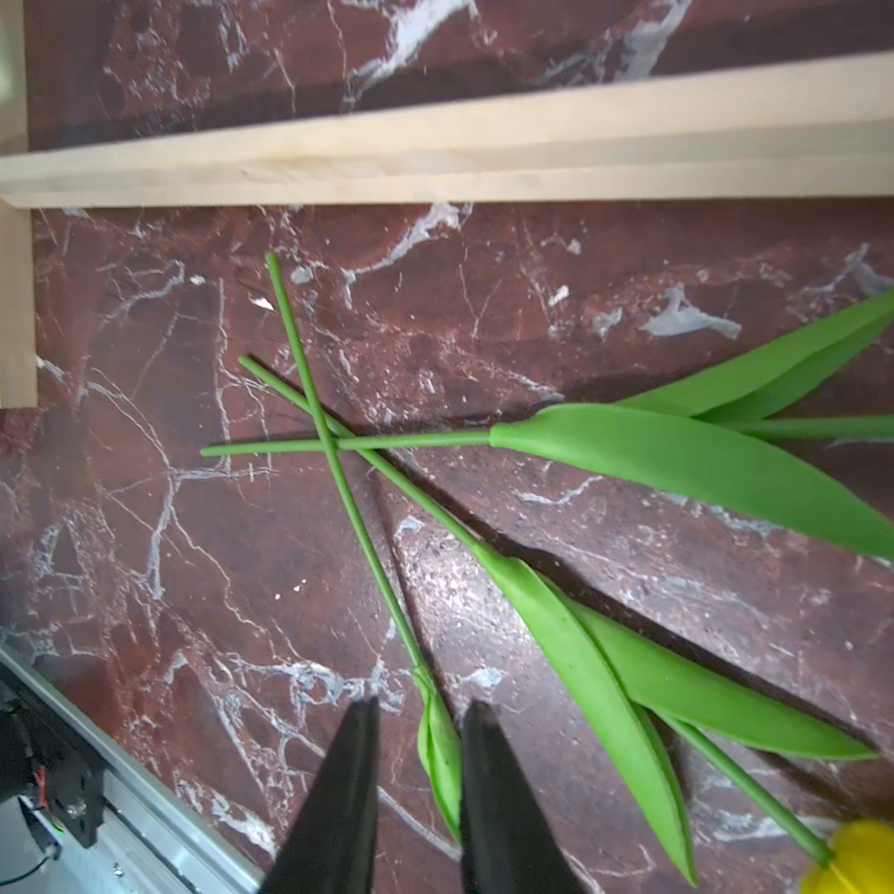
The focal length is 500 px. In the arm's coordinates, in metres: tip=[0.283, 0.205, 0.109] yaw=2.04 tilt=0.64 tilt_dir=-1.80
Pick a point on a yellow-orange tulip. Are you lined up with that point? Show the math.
Yellow-orange tulip: pixel (876, 864)
Spot straight below the gripper: (550, 580)
Error right in the picture ≈ 0.086 m
Error up in the picture ≈ -0.049 m
Picture right, in the arm's axes = (cos(yaw), sin(yaw)) = (cos(2.04), sin(2.04)) = (-0.452, 0.892)
Picture up, in the arm's axes = (-sin(yaw), cos(yaw)) = (-0.892, -0.452)
Move = error right × picture right + error up × picture up = 0.086 × (-0.452, 0.892) + (-0.049) × (-0.892, -0.452) = (0.005, 0.099) m
Target = tip + move = (0.283, 0.205) + (0.005, 0.099) = (0.288, 0.304) m
Distance to move = √(0.005² + 0.099²) = 0.099 m
Lined up (within 0.02 m)? 0.099 ≥ 0.02, so no
